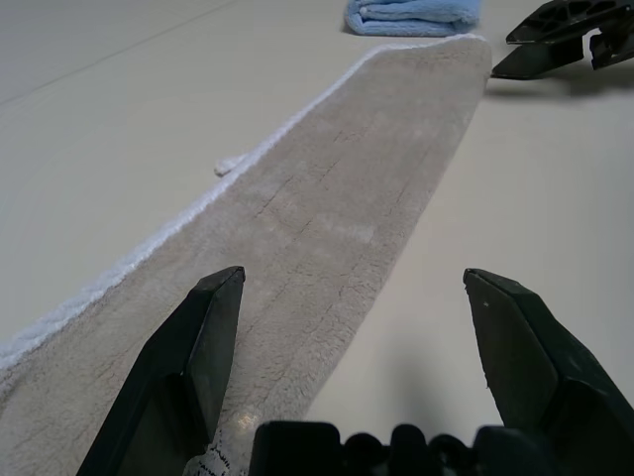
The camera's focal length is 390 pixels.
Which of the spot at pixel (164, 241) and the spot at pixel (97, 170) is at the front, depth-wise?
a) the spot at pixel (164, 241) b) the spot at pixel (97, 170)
a) the spot at pixel (164, 241)
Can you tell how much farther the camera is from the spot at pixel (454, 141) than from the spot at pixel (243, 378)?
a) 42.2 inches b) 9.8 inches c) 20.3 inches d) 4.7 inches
d) 4.7 inches
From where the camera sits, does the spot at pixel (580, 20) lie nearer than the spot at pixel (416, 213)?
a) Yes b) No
b) No
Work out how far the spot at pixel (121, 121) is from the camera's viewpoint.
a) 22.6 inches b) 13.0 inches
b) 13.0 inches
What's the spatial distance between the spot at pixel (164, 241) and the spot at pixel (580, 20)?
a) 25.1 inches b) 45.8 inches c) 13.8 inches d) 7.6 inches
c) 13.8 inches
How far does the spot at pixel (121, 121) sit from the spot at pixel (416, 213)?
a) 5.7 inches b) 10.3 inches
b) 10.3 inches
